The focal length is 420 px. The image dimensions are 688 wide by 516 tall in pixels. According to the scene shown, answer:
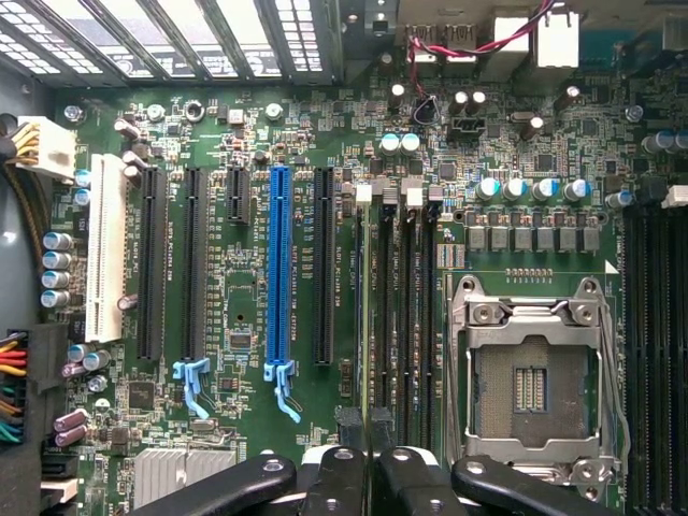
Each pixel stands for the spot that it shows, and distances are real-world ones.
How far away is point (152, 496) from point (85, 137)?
177 millimetres

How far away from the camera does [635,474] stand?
193 mm

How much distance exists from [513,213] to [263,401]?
0.150 m

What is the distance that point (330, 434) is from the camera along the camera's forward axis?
201mm

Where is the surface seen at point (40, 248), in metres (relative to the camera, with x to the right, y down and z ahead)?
(-0.149, -0.007, 0.205)

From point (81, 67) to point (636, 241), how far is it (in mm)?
272

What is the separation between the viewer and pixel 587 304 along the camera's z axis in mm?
194

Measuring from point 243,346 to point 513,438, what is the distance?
13.4cm

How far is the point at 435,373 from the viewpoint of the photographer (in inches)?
7.83

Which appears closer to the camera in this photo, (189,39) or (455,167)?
(189,39)

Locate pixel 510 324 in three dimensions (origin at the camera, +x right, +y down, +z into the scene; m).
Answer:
(0.076, 0.028, 0.192)

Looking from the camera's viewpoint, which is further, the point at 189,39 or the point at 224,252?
the point at 224,252

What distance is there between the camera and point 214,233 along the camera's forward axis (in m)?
0.207

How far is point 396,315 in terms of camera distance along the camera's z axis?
201mm

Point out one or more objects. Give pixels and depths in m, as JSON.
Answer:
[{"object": "motherboard", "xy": [241, 289], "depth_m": 0.206}, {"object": "CPU socket", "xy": [530, 387], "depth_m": 0.196}]

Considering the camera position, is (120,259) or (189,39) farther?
(120,259)

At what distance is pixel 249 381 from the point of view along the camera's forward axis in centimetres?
20.3

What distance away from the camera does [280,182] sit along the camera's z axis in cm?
19.9
